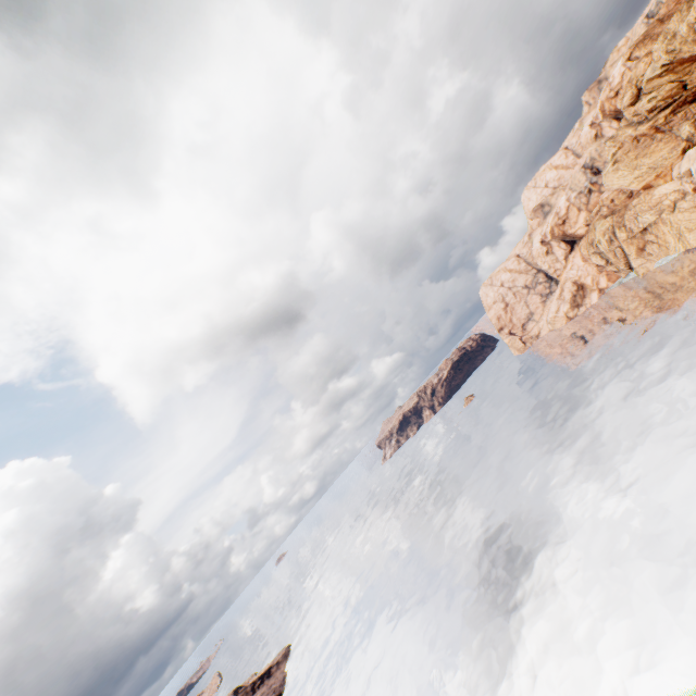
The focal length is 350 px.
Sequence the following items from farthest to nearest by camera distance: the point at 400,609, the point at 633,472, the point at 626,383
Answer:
the point at 400,609
the point at 626,383
the point at 633,472

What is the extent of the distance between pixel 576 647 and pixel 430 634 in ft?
86.2

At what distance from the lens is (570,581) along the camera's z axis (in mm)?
37938

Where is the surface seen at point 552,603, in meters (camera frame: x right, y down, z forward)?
(22.26, 27.69, 37.78)

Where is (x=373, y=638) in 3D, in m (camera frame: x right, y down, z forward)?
(4.76, 54.18, 64.81)

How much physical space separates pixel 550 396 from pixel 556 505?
117 ft

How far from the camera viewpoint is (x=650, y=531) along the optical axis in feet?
113

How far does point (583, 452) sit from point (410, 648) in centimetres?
3988

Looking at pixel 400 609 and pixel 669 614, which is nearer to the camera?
pixel 669 614

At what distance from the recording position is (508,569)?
47.8 meters

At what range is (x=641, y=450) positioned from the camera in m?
43.3

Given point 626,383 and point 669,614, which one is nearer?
point 669,614

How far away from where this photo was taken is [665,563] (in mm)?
30938

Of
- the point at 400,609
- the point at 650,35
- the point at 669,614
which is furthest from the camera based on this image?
the point at 650,35

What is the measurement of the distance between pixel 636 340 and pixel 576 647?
54286 millimetres

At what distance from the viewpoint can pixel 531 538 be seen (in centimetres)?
4853

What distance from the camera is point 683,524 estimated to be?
32188 mm

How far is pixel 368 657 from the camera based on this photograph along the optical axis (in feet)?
202

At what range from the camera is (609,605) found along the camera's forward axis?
3244cm

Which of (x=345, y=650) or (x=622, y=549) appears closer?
(x=622, y=549)

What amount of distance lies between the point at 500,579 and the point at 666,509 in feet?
75.2

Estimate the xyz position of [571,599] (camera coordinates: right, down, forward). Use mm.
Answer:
(23239, 26179, 36188)

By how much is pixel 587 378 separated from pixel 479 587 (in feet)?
148
